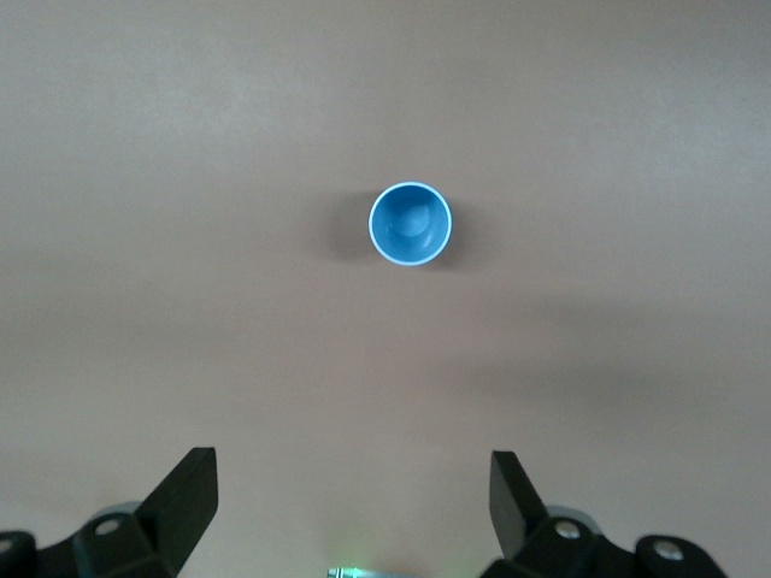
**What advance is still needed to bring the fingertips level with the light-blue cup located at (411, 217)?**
39.4 cm.

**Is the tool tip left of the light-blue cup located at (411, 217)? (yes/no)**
Yes.

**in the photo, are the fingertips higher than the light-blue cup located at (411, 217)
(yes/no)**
No.

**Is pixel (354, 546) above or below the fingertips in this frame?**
Below.

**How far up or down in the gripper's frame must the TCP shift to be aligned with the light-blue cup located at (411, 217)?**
Up 10.0 cm.

